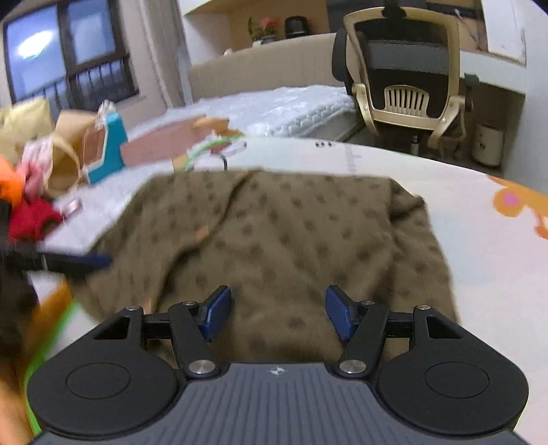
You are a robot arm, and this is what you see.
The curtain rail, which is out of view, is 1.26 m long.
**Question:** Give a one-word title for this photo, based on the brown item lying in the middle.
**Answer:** Cloth

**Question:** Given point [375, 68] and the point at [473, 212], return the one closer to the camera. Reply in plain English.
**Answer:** From the camera's viewpoint, the closer of point [375, 68] and the point at [473, 212] is the point at [473, 212].

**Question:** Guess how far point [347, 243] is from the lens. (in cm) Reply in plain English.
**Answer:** The camera depth at point [347, 243] is 16.5 cm.

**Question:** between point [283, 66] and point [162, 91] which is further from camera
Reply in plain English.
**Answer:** Between point [162, 91] and point [283, 66], the one that lies farther from the camera is point [162, 91].

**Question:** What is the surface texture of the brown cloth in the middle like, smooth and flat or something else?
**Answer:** Wrinkled, with folds

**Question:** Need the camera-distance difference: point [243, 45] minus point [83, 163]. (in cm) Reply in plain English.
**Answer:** The depth gap between point [83, 163] and the farther point [243, 45] is 128.9 cm.

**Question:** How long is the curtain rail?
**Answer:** 1.26 m

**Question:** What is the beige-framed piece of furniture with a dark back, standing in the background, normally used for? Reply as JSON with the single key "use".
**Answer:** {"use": "sitting on"}

